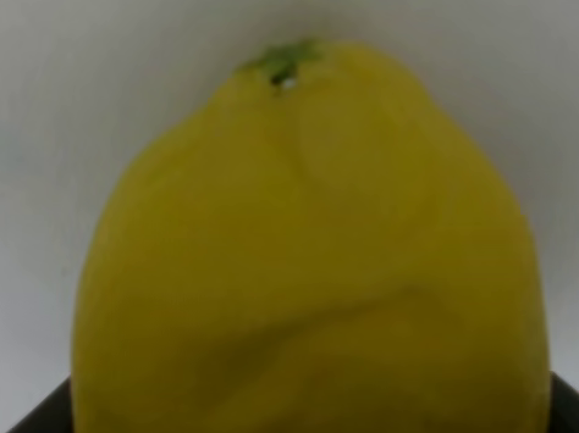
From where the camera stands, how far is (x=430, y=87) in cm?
12.1

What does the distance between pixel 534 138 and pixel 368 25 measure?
0.117 feet

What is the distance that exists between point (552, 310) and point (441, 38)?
63 millimetres

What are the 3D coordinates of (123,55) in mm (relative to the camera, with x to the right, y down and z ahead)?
(-25, -25, 113)

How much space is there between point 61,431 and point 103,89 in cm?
5.3

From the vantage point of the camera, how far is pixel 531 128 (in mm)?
125

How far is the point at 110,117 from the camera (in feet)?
0.389

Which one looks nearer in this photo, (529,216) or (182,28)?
(182,28)

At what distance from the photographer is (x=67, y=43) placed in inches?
4.41

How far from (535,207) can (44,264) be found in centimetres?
8.9

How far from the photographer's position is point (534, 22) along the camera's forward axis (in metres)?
0.114

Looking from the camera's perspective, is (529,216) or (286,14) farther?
(529,216)

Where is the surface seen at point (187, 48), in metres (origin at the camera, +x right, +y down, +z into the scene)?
(-0.016, -0.026, 0.113)

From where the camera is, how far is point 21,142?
12.1cm

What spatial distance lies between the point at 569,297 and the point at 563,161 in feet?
0.101

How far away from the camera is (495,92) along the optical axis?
0.121 m

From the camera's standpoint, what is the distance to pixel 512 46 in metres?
0.116

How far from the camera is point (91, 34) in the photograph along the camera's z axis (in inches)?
4.38

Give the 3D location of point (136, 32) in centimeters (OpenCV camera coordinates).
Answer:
(-2.3, -2.8, 11.1)

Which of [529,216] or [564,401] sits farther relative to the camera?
[529,216]

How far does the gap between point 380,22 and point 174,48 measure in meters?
0.032
